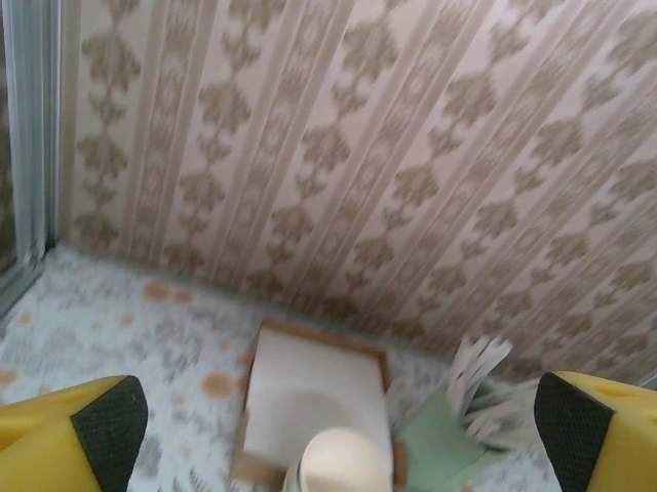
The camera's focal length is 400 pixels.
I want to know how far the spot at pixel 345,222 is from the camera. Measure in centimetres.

About 62.0 cm

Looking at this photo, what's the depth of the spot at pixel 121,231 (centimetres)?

About 63.5 cm

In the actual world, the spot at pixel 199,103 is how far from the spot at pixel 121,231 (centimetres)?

About 26.1 cm

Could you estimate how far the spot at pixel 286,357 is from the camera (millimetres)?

About 579 mm

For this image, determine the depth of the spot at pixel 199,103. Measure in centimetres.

About 51.4 cm

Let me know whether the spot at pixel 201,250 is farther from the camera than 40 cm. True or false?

True

